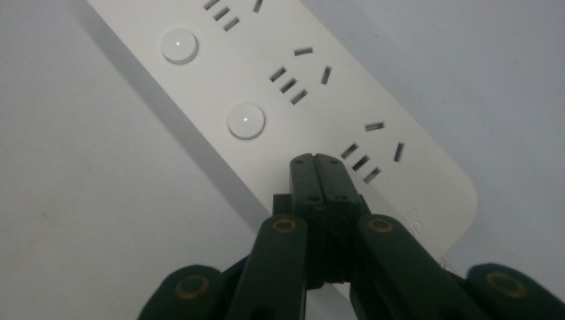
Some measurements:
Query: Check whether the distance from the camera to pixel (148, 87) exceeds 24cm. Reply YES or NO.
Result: NO
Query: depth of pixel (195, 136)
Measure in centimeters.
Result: 14.5cm
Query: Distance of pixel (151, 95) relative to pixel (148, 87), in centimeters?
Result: 0.5cm
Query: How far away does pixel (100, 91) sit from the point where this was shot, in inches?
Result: 5.8in
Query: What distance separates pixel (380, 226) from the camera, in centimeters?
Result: 6.7cm
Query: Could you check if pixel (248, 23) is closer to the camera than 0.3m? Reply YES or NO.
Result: YES
